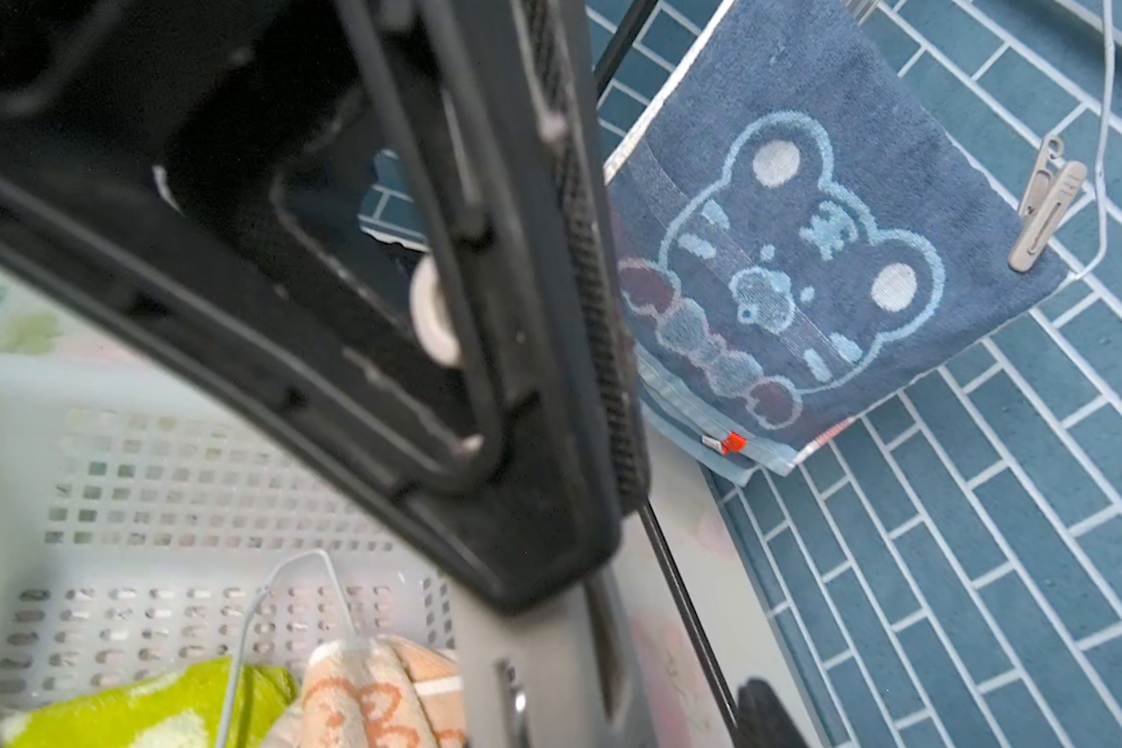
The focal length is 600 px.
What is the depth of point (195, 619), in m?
0.309
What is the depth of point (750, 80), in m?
0.326
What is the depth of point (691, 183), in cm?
35.6
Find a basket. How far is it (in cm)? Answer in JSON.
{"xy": [44, 524], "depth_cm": 27.7}
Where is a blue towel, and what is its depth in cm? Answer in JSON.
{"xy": [815, 236], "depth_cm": 36.1}
